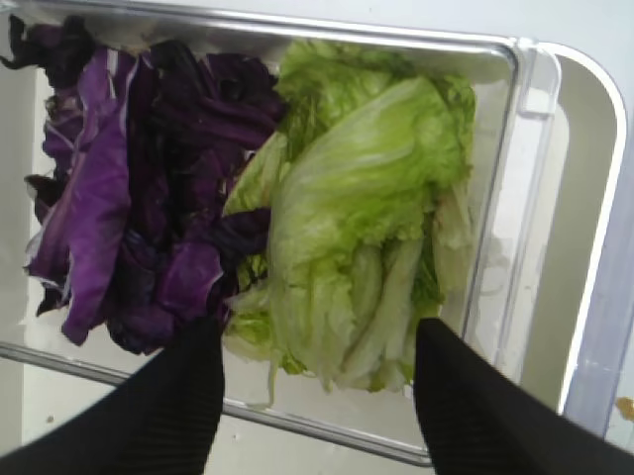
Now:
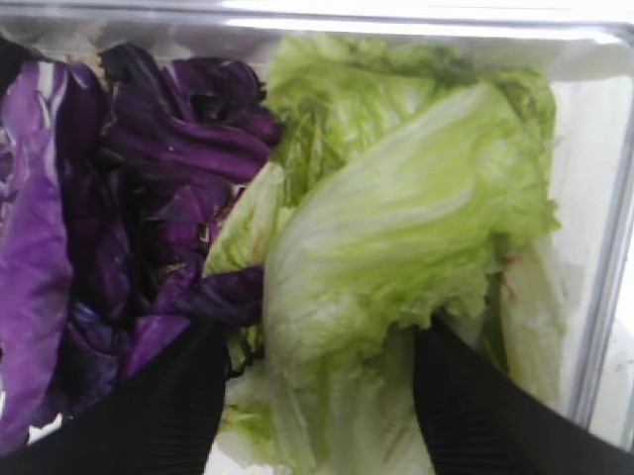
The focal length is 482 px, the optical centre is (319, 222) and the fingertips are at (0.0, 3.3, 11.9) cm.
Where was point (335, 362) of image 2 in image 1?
[319, 269]
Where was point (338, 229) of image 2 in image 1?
[325, 169]
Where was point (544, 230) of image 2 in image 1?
[459, 177]
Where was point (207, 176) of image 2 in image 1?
[226, 143]
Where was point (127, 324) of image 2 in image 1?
[166, 248]
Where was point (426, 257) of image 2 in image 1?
[382, 191]
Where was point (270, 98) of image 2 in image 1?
[280, 84]
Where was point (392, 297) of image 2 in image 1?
[360, 221]
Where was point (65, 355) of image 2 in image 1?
[118, 269]
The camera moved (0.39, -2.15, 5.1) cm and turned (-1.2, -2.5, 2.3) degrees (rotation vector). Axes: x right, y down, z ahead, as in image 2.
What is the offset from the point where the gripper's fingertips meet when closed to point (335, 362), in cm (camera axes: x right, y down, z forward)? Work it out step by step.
Same point in image 1: (319, 269)
Lens distortion: small
Corrected for the turn = (319, 269) rotated by (1.2, 2.5, -2.3) degrees = (342, 258)
Shift in y = 258 - 362 = -104 px
Pixels from centre = 258 - 222 = 36 px
Depth = (focal length * move down - pixels from centre * move ahead) / shift = (482 * (-2.15) - 36 * 5.1) / (-104) = (-1036.3 - 183.6) / (-104) = -1219.9 / (-104) = 11.7 cm
Right of the camera = (x - centre x) * depth / focal length = (335 - 319) * 11.7 / 482 = 0.4 cm
Down from the camera = (y - centre y) * depth / focal length = (362 - 222) * 11.7 / 482 = 3.4 cm
From the fingertips = (right, down, depth) - fingertips = (0.4, 3.4, 11.7) - (0.0, 3.3, 11.9) = (0.4, 0.1, -0.2) cm
Between the fingers? yes
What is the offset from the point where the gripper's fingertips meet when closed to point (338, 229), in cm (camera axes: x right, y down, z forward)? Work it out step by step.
Same point in image 1: (325, 169)
Lens distortion: small
Corrected for the turn = (325, 169) rotated by (1.2, 2.5, -2.3) degrees = (344, 158)
Shift in y = 158 - 229 = -71 px
Pixels from centre = 158 - 222 = -64 px
Depth = (focal length * move down - pixels from centre * move ahead) / shift = (482 * (-2.15) - (-64) * 5.1) / (-71) = (-1036.3 - (-326.4)) / (-71) = -709.9 / (-71) = 10.0 cm
Right of the camera = (x - centre x) * depth / focal length = (338 - 319) * 10.0 / 482 = 0.4 cm
Down from the camera = (y - centre y) * depth / focal length = (229 - 222) * 10.0 / 482 = 0.1 cm
From the fingertips = (right, down, depth) - fingertips = (0.4, 0.1, 10.0) - (0.0, 3.3, 11.9) = (0.4, -3.2, -1.9) cm
Between the fingers? no
